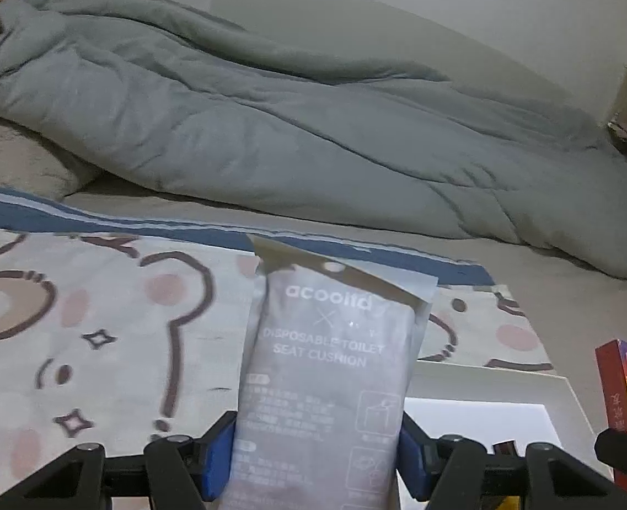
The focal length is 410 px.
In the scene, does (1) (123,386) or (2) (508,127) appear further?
(2) (508,127)

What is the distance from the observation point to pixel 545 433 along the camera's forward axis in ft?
1.324

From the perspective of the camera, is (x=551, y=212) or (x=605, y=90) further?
(x=605, y=90)

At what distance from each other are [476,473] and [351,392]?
54 millimetres

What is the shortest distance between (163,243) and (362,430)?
1.355 feet

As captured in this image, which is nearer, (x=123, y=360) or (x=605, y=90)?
(x=123, y=360)

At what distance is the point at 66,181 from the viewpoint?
570mm

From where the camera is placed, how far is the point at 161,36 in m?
0.693

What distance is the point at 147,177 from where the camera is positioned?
60.9cm

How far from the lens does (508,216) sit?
31.42 inches

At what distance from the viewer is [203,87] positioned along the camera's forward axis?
2.283 feet

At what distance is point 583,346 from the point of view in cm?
60.0

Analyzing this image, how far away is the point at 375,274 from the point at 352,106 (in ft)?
2.234

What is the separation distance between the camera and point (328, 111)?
0.723 metres

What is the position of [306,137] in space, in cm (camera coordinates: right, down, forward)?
(-1.2, -20.4, 69.1)

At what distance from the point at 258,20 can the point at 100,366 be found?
0.986 meters

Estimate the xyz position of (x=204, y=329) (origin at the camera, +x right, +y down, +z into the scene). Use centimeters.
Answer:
(-11.3, 7.5, 41.0)

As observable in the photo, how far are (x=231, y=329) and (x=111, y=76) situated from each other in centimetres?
47.2

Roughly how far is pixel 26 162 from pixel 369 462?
0.624 metres

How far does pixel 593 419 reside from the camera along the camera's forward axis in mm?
460

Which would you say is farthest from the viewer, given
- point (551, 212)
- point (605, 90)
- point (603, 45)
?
point (605, 90)

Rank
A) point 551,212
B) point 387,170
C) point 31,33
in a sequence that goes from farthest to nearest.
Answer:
point 551,212 > point 387,170 > point 31,33

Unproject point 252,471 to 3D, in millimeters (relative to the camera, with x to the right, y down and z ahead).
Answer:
(-19, 66, 114)
